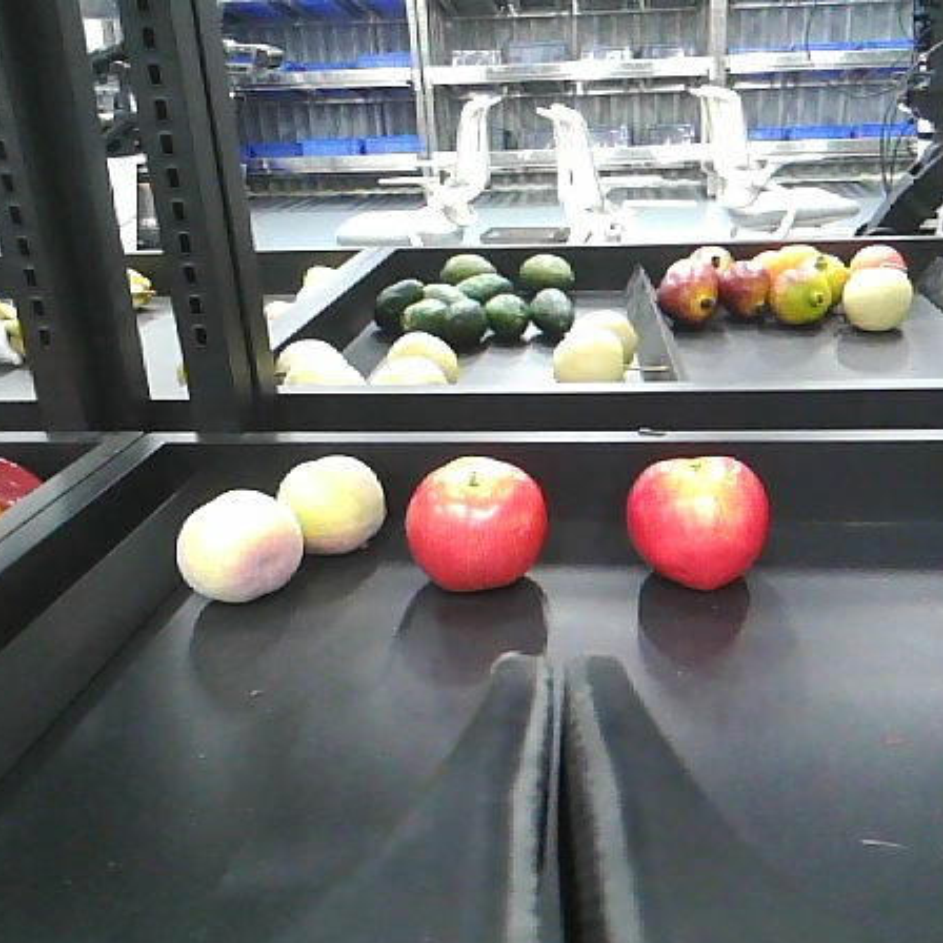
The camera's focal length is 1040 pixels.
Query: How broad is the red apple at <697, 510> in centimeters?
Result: 9.6 cm
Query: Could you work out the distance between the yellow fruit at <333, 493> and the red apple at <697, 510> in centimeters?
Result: 27.1 cm
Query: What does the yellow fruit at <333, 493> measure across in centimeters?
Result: 6.7 cm
